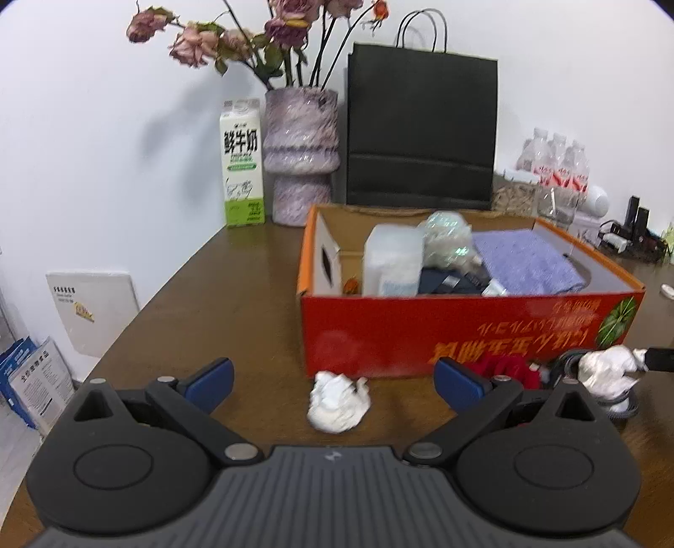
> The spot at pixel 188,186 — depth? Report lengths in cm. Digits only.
62.1
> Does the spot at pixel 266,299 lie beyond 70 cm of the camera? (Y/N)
N
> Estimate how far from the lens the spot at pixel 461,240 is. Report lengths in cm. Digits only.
28.5
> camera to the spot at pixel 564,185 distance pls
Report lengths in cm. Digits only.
53.2
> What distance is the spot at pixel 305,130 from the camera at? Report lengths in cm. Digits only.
45.6
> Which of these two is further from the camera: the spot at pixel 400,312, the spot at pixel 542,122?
spot at pixel 542,122
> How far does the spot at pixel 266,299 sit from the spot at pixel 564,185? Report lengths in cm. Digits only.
65.6
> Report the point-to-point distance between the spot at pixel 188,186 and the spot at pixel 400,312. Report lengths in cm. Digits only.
61.1
